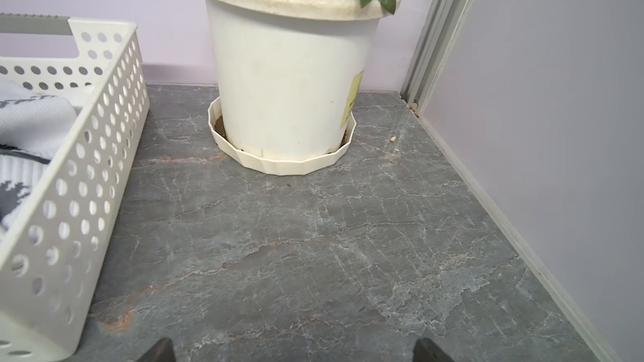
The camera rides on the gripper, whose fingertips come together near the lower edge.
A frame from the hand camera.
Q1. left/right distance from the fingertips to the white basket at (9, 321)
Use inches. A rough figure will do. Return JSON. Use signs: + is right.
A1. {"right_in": -5}

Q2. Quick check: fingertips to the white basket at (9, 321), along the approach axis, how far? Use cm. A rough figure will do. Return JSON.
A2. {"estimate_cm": 2}

